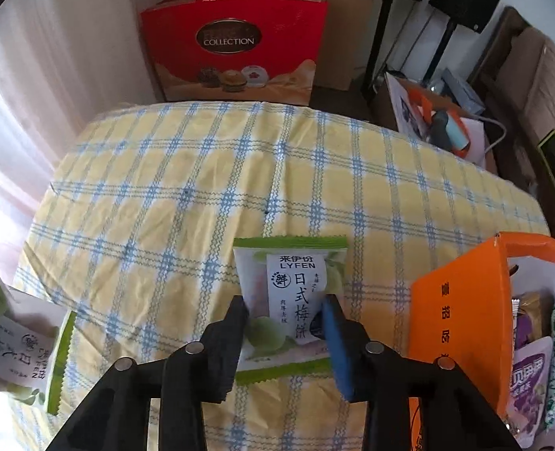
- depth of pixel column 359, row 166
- 17.4 cm.
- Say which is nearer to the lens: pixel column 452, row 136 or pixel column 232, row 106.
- Pixel column 232, row 106.
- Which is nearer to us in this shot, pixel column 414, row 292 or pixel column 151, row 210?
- Pixel column 414, row 292.
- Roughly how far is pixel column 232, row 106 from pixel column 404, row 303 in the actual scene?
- 20.2 cm.
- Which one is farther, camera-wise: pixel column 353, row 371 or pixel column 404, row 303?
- Pixel column 404, row 303.
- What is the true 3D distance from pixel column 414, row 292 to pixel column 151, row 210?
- 17.9 cm.
